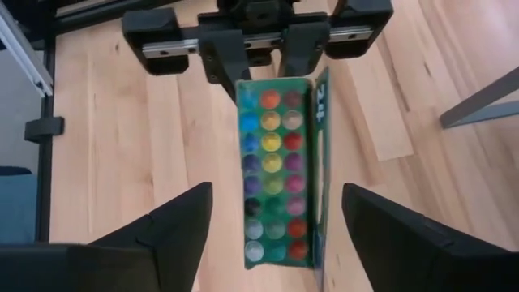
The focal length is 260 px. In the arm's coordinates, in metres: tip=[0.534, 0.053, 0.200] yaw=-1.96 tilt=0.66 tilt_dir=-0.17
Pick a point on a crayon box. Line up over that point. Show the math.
Crayon box: pixel (276, 175)
Where the gripper would land: (283, 193)
Error right in the image ≈ -0.002 m
Error up in the image ≈ 0.008 m
Image right, in the arm's axes = (cos(yaw), sin(yaw)) = (cos(-1.96), sin(-1.96)) = (-0.379, -0.925)
Image up, in the arm's axes = (-sin(yaw), cos(yaw)) = (0.925, -0.379)
Move = error right × image right + error up × image up = -0.002 × (-0.379, -0.925) + 0.008 × (0.925, -0.379) = (0.008, -0.001) m
Goal = tip + move = (0.534, 0.053) + (0.008, -0.001) = (0.542, 0.052) m
Length of the move = √(0.008² + (-0.001)²) = 0.008 m
Lined up before the move (within 0.02 m)? 0.008 < 0.02, so yes
